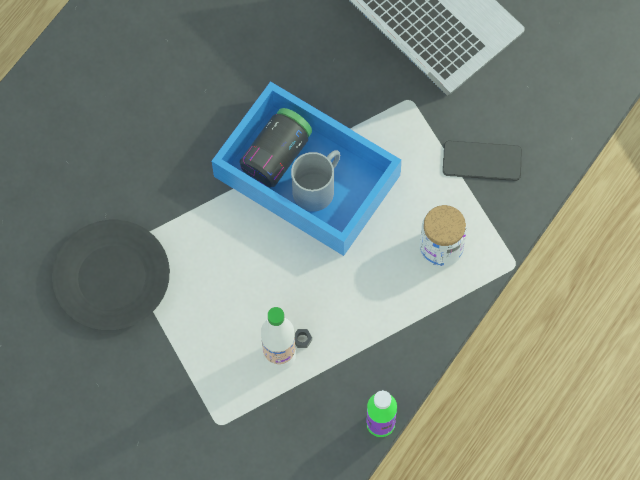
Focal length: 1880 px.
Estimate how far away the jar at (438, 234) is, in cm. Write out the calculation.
Real size: about 8.2 cm
Endpoints: (421, 232), (465, 239)
Size in the image = sqrt((465 - 421)^2 + (239 - 232)^2) = 45 px
Depth = focal length * real size / size in the image = 1880 * 8.2 / 45 = 342.6 cm
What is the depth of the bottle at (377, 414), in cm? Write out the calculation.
Real size: about 5.0 cm
Endpoints: (367, 414), (395, 414)
Size in the image = 395 - 367 = 28 px
Depth = focal length * real size / size in the image = 1880 * 5.0 / 28 = 335.7 cm
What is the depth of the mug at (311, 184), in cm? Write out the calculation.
Real size: about 11.3 cm
Endpoints: (307, 210), (317, 153)
Size in the image = sqrt((317 - 307)^2 + (210 - 153)^2) = 58 px
Depth = focal length * real size / size in the image = 1880 * 11.3 / 58 = 366.3 cm
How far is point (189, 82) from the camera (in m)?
3.70
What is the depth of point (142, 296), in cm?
353.4
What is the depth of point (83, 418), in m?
3.46
